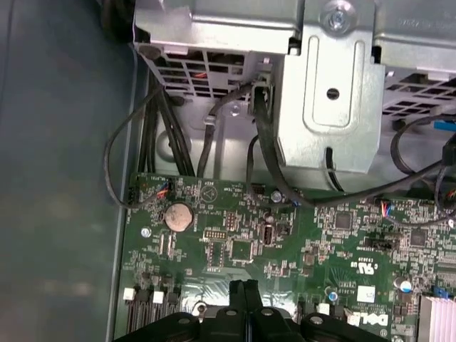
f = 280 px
**Question:** Measure the width of the coin battery from the image. (Unit: millimetres) Roughly is fine. Tell me briefly.
**Answer:** That'd be about 21 mm.

**Question:** So how far is the coin battery at (178, 214) from the green motherboard at (313, 234), in millimetres? Roughly is fine. Tell me briefly.
**Answer:** That's roughly 102 mm.

**Question:** Estimate how far from the lens the coin battery is. (Unit: millimetres) Roughly is fine. Tell me briefly.
**Answer:** Looks like 206 mm.

